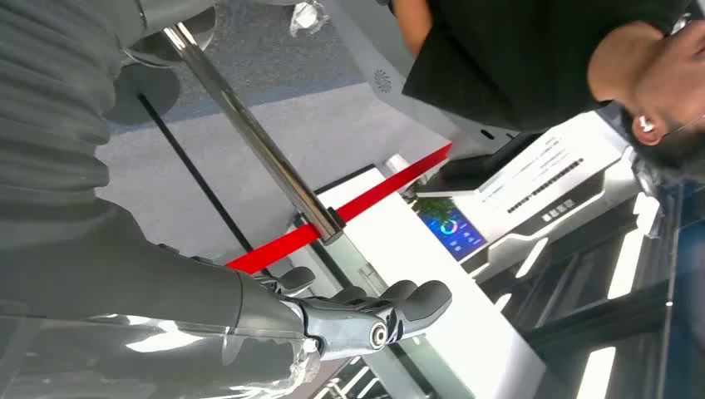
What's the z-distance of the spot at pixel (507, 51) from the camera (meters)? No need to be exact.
approx. 0.68 meters
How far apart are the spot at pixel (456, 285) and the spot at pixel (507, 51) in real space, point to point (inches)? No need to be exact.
approx. 128 inches
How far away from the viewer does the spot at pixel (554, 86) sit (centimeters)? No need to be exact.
approx. 67 centimeters
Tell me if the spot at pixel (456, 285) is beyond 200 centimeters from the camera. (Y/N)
Y
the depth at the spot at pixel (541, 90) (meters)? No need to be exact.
approx. 0.68 meters
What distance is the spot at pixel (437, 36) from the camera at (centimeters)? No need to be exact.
approx. 75 centimeters
